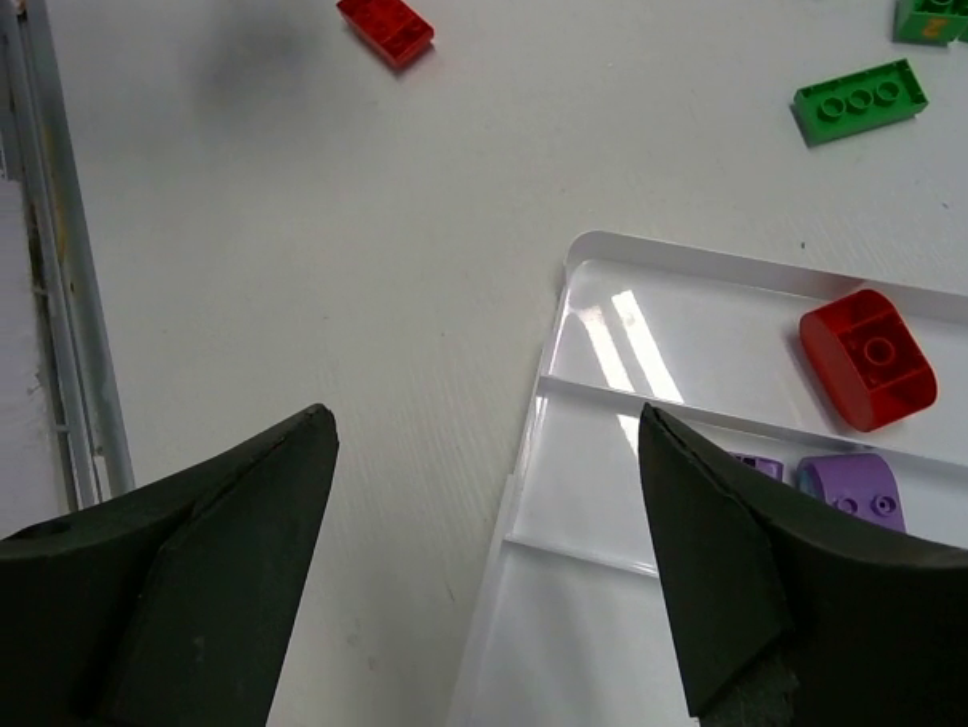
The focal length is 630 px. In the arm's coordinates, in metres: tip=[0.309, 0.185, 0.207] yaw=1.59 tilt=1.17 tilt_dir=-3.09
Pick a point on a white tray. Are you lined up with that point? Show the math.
White tray: at (677, 327)
Spot straight below the gripper: (531, 483)
Offset right in the picture ≈ 0.080 m
Offset up in the picture ≈ 0.083 m
Picture right, in the arm's axes = (cos(yaw), sin(yaw)) = (cos(1.59), sin(1.59)) = (-0.019, 1.000)
Picture up, in the arm's axes = (-sin(yaw), cos(yaw)) = (-1.000, -0.019)
Move = offset right × picture right + offset up × picture up = 0.080 × (-0.019, 1.000) + 0.083 × (-1.000, -0.019) = (-0.085, 0.078) m
Goal = tip + move = (0.309, 0.185) + (-0.085, 0.078) = (0.224, 0.263) m
Distance to move = √((-0.085)² + 0.078²) = 0.115 m
Lined up (within 0.02 m)? 0.115 ≥ 0.02, so no
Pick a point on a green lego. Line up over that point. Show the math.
Green lego: at (872, 98)
Spot straight below the gripper: (531, 483)
Offset right in the picture ≈ 0.195 m
Offset up in the picture ≈ 0.210 m
Picture right, in the arm's axes = (cos(yaw), sin(yaw)) = (cos(1.59), sin(1.59)) = (-0.019, 1.000)
Picture up, in the arm's axes = (-sin(yaw), cos(yaw)) = (-1.000, -0.019)
Move = offset right × picture right + offset up × picture up = 0.195 × (-0.019, 1.000) + 0.210 × (-1.000, -0.019) = (-0.214, 0.191) m
Goal = tip + move = (0.309, 0.185) + (-0.214, 0.191) = (0.095, 0.376) m
Distance to move = √((-0.214)² + 0.191²) = 0.287 m
Lined up before the move (within 0.02 m)? 0.287 ≥ 0.02, so no
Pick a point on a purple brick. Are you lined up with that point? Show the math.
Purple brick: at (855, 486)
Spot straight below the gripper: (531, 483)
Offset right in the picture ≈ 0.146 m
Offset up in the picture ≈ -0.005 m
Picture right, in the arm's axes = (cos(yaw), sin(yaw)) = (cos(1.59), sin(1.59)) = (-0.019, 1.000)
Picture up, in the arm's axes = (-sin(yaw), cos(yaw)) = (-1.000, -0.019)
Move = offset right × picture right + offset up × picture up = 0.146 × (-0.019, 1.000) + (-0.005) × (-1.000, -0.019) = (0.002, 0.146) m
Goal = tip + move = (0.309, 0.185) + (0.002, 0.146) = (0.311, 0.331) m
Distance to move = √(0.002² + 0.146²) = 0.146 m
Lined up (within 0.02 m)? 0.146 ≥ 0.02, so no
